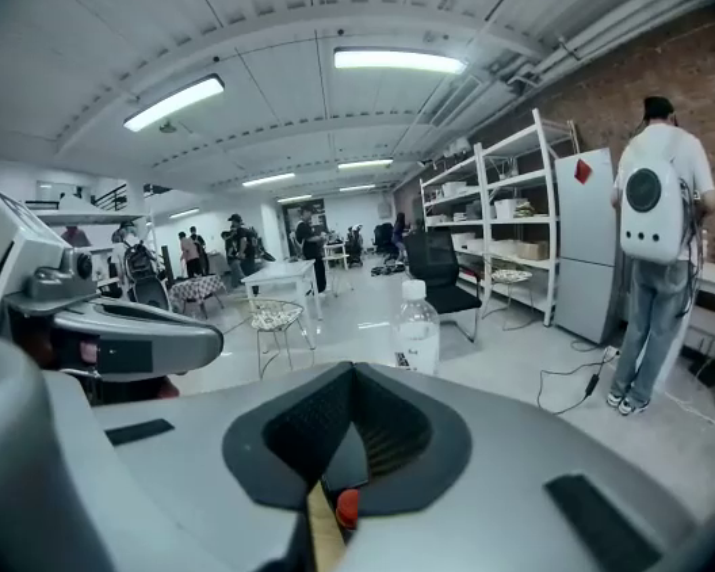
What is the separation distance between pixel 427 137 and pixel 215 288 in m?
5.07

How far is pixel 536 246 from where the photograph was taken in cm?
155.6

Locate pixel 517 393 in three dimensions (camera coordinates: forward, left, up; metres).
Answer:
(1.065, -1.023, -0.716)

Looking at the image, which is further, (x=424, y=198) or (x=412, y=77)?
(x=424, y=198)

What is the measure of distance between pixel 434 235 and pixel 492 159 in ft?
4.84

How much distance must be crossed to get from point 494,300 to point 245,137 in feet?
14.31

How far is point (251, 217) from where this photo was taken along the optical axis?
470.8 centimetres

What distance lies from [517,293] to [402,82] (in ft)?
9.44

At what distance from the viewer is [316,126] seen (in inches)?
99.49

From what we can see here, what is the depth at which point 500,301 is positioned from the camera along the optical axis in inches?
89.49

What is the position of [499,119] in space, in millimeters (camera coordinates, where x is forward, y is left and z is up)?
(1977, -2021, 2251)

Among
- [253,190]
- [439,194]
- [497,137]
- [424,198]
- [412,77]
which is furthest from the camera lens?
[253,190]

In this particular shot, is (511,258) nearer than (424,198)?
Yes

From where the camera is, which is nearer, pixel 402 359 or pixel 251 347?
pixel 402 359

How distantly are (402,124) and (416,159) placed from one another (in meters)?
1.95

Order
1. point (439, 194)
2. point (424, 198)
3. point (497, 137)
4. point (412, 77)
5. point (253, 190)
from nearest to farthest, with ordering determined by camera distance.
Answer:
point (412, 77) → point (497, 137) → point (439, 194) → point (424, 198) → point (253, 190)

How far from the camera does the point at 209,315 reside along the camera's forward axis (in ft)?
10.32

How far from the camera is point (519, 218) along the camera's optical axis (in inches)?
66.04

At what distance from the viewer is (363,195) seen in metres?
5.00

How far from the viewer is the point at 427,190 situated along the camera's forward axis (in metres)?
4.01

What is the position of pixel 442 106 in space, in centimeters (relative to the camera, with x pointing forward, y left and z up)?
(226.1, -130.4, 264.3)

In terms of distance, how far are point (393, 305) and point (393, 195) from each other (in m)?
3.46

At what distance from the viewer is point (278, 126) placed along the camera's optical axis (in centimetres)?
248.4
